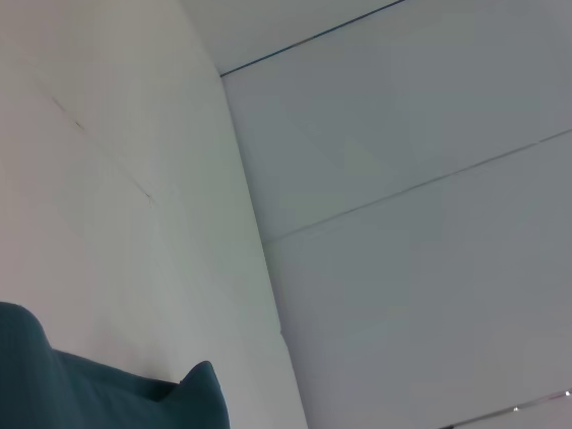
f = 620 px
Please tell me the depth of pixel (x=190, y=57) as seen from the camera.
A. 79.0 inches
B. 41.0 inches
B.

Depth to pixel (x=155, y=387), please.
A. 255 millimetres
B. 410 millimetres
B.

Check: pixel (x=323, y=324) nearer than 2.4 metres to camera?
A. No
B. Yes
B.

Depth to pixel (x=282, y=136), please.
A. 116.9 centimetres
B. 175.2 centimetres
A.

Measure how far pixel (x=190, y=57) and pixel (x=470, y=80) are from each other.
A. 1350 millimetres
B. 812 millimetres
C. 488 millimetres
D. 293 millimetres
C.

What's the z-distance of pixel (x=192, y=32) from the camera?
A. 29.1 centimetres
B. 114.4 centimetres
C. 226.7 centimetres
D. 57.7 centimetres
B.

